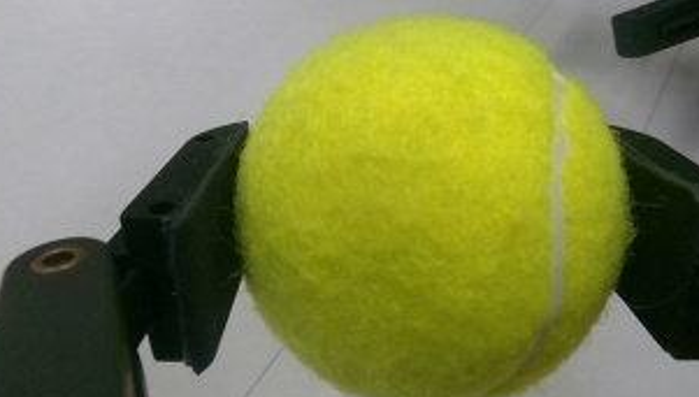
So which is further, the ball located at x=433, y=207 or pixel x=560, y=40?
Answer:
pixel x=560, y=40
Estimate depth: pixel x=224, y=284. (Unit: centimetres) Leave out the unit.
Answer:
8.8
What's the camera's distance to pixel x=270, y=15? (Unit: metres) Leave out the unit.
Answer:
0.315
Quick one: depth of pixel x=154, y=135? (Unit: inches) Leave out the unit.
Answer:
10.0
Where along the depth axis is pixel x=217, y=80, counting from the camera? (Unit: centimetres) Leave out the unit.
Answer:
27.9
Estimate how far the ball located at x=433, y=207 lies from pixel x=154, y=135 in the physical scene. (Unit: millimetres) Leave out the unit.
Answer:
224
